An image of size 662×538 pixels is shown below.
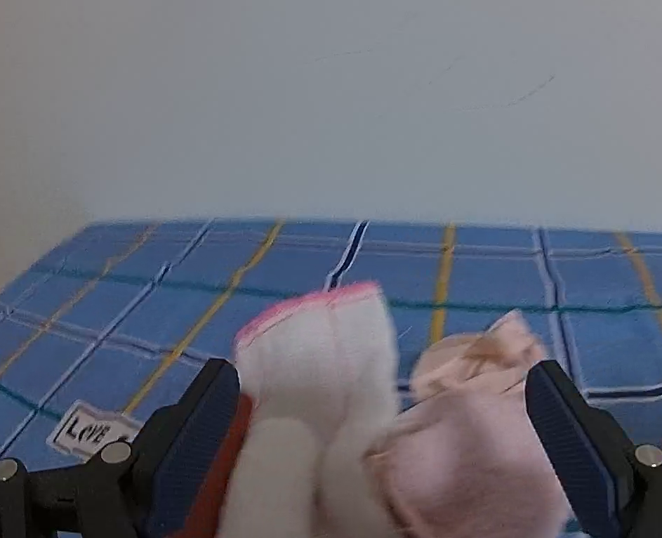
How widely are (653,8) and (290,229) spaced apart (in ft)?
1.261

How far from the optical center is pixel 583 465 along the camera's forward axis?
70 millimetres

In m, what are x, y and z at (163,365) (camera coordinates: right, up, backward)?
(-0.108, -0.062, -0.258)

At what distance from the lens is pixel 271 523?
0.430 feet

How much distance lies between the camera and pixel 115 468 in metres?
0.069

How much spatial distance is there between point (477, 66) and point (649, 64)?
0.498 feet

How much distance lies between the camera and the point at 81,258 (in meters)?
0.423

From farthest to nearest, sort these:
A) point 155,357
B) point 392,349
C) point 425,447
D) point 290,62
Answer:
point 290,62 > point 155,357 > point 392,349 > point 425,447

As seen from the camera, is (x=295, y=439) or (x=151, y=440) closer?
(x=151, y=440)

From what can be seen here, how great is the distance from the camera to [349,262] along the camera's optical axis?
0.343m

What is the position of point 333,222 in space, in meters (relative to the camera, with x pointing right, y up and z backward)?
(0.002, 0.043, -0.403)

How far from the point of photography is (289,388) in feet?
0.662

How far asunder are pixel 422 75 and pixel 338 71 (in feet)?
0.233

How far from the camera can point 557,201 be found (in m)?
0.340

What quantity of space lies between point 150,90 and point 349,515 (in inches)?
16.70

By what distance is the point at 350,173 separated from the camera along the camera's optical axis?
15.13 inches

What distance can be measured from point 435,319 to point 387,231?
0.422ft

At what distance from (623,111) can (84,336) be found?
18.56 inches

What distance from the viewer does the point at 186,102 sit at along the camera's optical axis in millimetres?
394

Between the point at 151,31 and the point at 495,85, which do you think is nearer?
the point at 495,85

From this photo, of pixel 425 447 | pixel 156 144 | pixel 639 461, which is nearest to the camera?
pixel 639 461

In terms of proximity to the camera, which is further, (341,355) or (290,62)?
(290,62)

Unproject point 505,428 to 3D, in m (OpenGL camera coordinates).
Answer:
(0.067, -0.064, -0.152)
